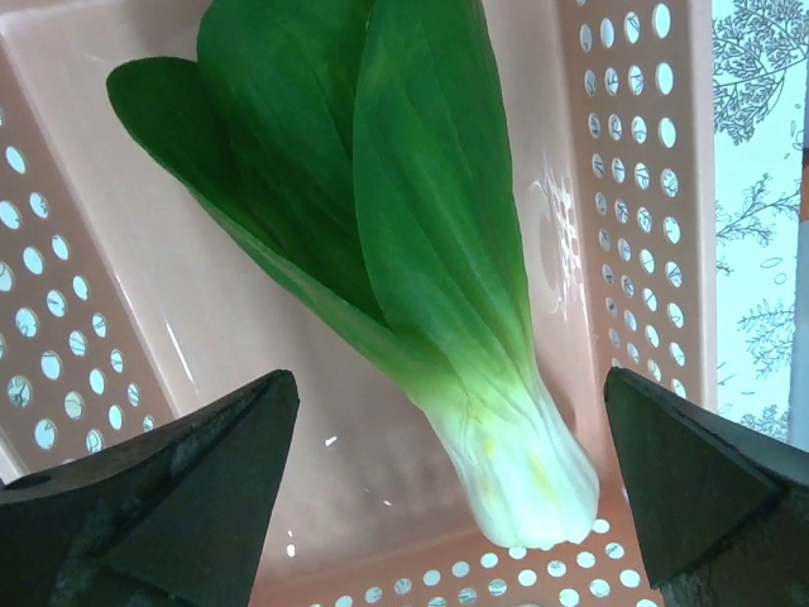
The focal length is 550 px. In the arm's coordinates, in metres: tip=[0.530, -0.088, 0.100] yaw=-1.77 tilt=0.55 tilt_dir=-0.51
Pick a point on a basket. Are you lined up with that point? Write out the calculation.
Basket: pixel (99, 315)
Spot straight below the gripper: (436, 341)
Gap right in the picture ≈ -0.120 m
Gap up in the picture ≈ -0.003 m
Picture right, in the arm's axes = (cos(yaw), sin(yaw)) = (cos(-1.77), sin(-1.77)) = (-0.198, -0.980)
Picture up, in the arm's axes = (-sin(yaw), cos(yaw)) = (0.980, -0.198)
Move = gap right · picture right + gap up · picture up = -0.120 · (-0.198, -0.980) + (-0.003) · (0.980, -0.198) = (0.021, 0.118) m
New position = tip + move = (0.530, -0.088) + (0.021, 0.118) = (0.551, 0.030) m
Distance to move = √(0.021² + 0.118²) = 0.120 m
Lined up (within 0.02 m)? 0.120 ≥ 0.02, so no
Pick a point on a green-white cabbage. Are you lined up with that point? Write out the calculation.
Green-white cabbage: pixel (326, 129)
Spot straight below the gripper: (436, 341)
Gap right in the picture ≈ -0.029 m
Gap up in the picture ≈ 0.063 m
Picture right, in the arm's axes = (cos(yaw), sin(yaw)) = (cos(-1.77), sin(-1.77)) = (-0.198, -0.980)
Picture up, in the arm's axes = (-sin(yaw), cos(yaw)) = (0.980, -0.198)
Move = gap right · picture right + gap up · picture up = -0.029 · (-0.198, -0.980) + 0.063 · (0.980, -0.198) = (0.067, 0.016) m
New position = tip + move = (0.530, -0.088) + (0.067, 0.016) = (0.597, -0.072) m
Distance to move = √(0.067² + 0.016²) = 0.069 m
Lined up (within 0.02 m)? 0.069 ≥ 0.02, so no
